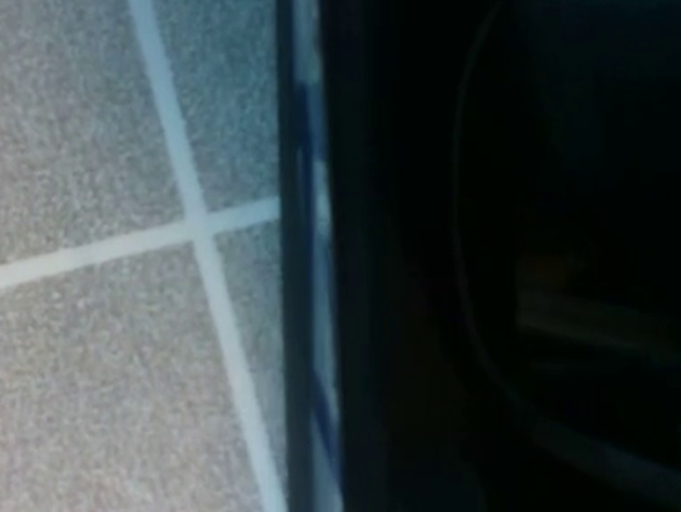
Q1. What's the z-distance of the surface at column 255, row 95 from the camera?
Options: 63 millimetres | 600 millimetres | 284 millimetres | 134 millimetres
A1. 134 millimetres

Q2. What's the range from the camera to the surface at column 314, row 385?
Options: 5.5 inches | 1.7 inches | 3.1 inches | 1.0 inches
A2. 5.5 inches

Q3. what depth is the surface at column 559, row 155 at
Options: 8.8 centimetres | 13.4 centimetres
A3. 13.4 centimetres

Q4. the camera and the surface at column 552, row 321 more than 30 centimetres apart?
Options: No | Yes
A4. No

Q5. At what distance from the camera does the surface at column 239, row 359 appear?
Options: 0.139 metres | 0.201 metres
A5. 0.139 metres

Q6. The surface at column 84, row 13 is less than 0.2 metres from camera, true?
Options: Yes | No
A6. Yes

